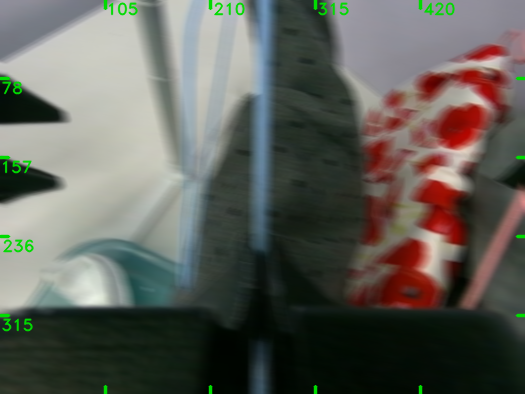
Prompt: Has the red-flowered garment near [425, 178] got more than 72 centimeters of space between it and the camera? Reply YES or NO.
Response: NO

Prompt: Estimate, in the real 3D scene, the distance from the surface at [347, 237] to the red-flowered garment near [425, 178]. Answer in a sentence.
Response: Measured point to point, the surface at [347, 237] and the red-flowered garment near [425, 178] are 12.8 centimeters apart.

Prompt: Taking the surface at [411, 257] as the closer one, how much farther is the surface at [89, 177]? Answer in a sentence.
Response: The range offset of the surface at [89, 177] beyond the surface at [411, 257] is 32.0 centimeters.

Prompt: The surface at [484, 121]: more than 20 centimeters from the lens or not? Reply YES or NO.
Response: YES

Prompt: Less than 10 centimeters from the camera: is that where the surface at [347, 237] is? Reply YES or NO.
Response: NO

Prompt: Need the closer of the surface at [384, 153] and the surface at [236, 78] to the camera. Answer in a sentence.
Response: Looking at the surface at [384, 153] and the surface at [236, 78], the camera sits closer to the surface at [384, 153].

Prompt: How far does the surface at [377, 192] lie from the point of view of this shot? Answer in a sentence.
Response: In camera coordinates, the surface at [377, 192] has a depth of 38.4 centimeters.

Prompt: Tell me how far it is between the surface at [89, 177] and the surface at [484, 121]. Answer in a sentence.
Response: The real-world distance between the surface at [89, 177] and the surface at [484, 121] is approximately 55.8 centimeters.

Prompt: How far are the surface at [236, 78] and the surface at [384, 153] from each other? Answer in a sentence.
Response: The surface at [236, 78] and the surface at [384, 153] are 37.7 centimeters apart.

